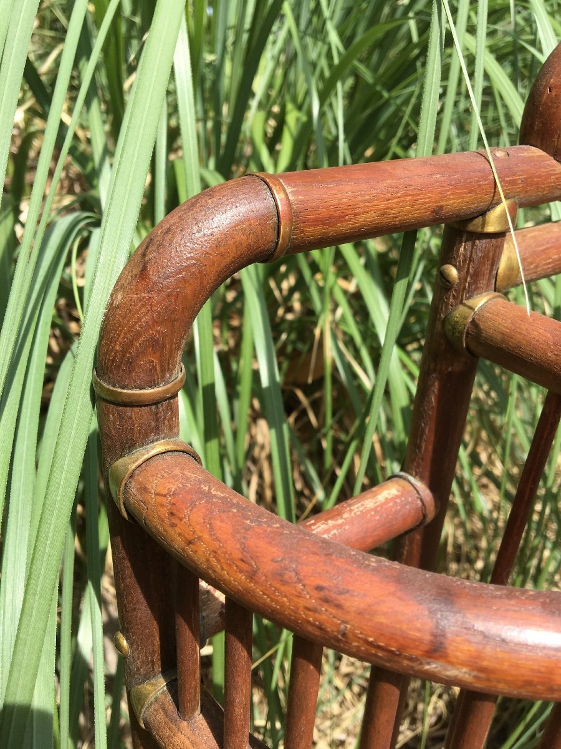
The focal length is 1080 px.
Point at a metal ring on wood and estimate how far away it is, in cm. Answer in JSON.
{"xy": [139, 393], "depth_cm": 46.7}
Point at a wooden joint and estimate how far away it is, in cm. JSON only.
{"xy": [137, 461], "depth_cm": 47.3}
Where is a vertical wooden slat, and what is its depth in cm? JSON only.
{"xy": [187, 641], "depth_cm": 49.7}
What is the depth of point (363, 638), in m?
0.402
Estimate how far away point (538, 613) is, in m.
0.393
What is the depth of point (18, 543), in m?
0.552
